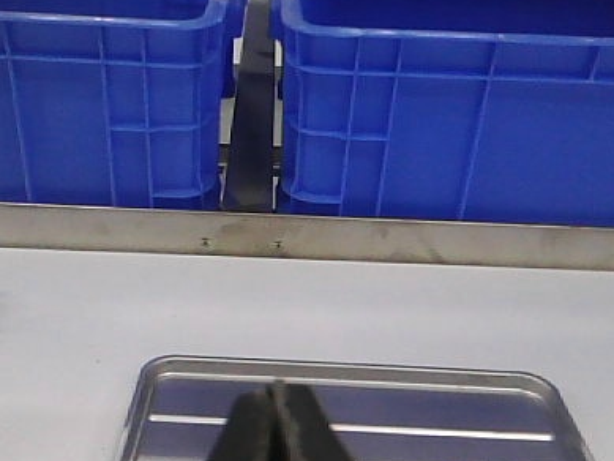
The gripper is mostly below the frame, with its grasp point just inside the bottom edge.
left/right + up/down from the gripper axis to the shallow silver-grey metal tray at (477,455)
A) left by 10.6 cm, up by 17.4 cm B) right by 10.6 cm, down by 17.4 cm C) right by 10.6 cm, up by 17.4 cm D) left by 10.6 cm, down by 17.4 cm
B
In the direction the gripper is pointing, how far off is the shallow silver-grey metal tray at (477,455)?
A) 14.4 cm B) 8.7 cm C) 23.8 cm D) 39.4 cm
C
